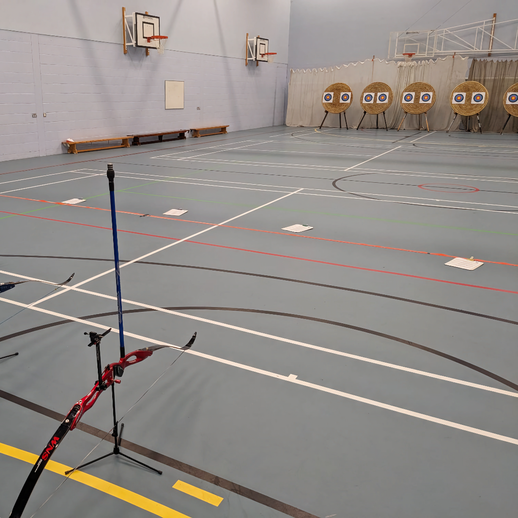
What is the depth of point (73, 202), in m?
6.738
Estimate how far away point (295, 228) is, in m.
5.637
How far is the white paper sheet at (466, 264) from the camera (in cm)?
456.6
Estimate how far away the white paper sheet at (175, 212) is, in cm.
628.5
